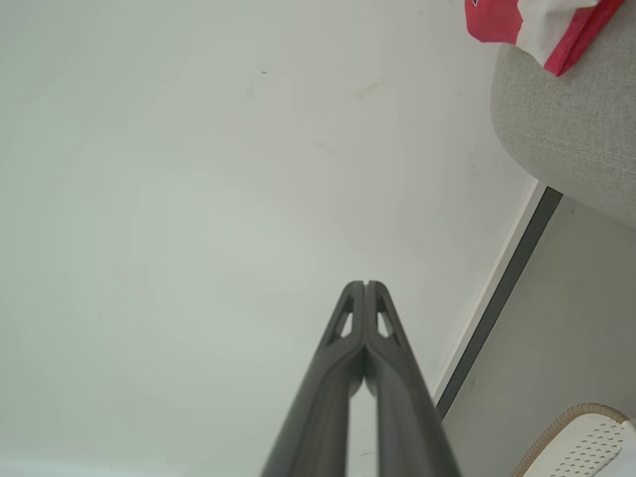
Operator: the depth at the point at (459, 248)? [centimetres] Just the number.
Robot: 68.9
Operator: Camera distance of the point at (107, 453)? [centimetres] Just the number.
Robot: 92.1
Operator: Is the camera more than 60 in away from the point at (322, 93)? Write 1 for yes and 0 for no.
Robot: 0
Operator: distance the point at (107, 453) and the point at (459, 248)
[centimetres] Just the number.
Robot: 102.9
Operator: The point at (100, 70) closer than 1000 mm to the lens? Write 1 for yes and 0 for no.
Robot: 1
